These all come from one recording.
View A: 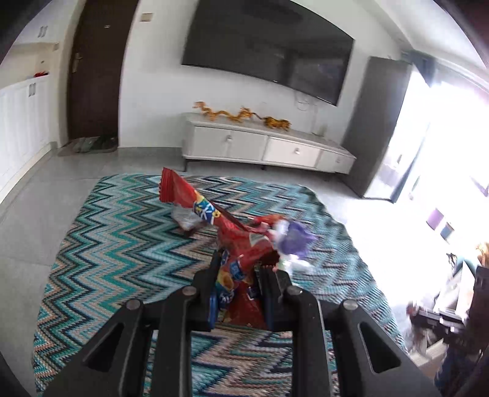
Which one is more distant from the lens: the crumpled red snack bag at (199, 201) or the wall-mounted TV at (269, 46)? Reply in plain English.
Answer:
The wall-mounted TV.
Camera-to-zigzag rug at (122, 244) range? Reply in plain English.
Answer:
Its depth is about 24.9 cm.
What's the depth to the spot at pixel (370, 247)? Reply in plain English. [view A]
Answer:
I'd estimate 118.3 cm.
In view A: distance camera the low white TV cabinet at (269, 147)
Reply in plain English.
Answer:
Depth: 148.9 cm.
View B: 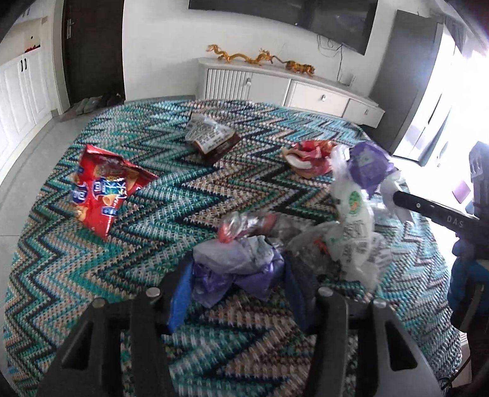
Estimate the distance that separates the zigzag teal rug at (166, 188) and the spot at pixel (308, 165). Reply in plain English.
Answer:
15.4 cm or so.
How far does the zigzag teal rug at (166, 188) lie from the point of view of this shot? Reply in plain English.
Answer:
Approximately 17.9 cm.
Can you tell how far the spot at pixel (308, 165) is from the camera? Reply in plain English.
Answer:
It's roughly 20.9 cm from the lens.
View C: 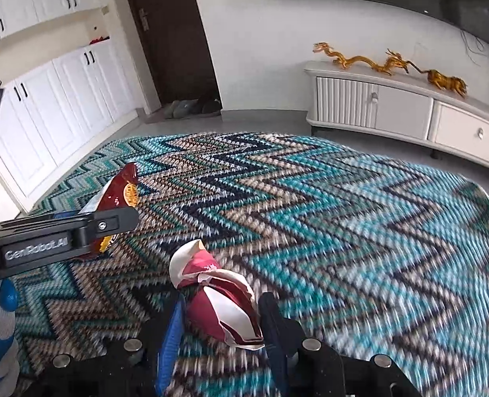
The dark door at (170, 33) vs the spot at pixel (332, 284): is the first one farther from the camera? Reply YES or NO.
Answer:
YES
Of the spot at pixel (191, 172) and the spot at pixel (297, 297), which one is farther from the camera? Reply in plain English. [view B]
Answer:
It would be the spot at pixel (191, 172).
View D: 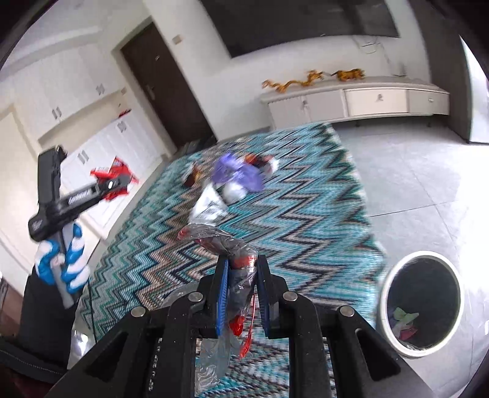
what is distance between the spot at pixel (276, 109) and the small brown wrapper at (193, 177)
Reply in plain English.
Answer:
~111.2 cm
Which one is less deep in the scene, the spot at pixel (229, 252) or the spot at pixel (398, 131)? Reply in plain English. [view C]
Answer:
I'd say the spot at pixel (229, 252).
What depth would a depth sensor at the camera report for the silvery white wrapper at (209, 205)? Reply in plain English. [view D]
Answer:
The depth is 29.7 cm.
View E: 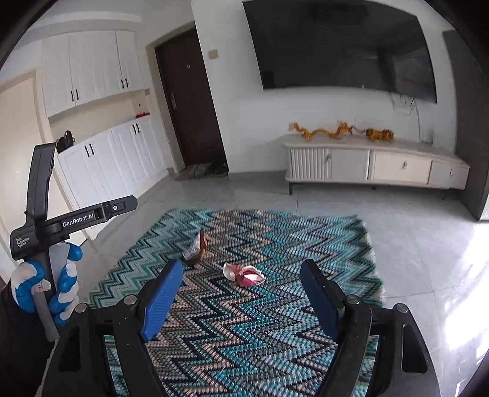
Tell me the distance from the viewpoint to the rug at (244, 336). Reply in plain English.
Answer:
The camera is 22.8 cm from the rug at (244, 336).
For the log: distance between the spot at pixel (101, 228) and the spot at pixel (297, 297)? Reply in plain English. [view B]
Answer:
Approximately 14.9 cm.
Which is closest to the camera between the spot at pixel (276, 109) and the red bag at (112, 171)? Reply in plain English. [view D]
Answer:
That would be the red bag at (112, 171).
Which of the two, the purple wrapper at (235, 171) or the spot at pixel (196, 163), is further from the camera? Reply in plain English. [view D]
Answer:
That would be the spot at pixel (196, 163).
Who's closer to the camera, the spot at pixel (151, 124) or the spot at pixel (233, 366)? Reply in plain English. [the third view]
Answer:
The spot at pixel (233, 366) is nearer the lens.
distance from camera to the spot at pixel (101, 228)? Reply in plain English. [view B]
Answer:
It's roughly 12.4 cm from the lens.
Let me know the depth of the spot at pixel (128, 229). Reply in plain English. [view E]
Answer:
Its depth is about 151.5 cm.
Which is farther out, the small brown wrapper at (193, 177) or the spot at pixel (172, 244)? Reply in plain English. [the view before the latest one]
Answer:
Looks like the small brown wrapper at (193, 177).
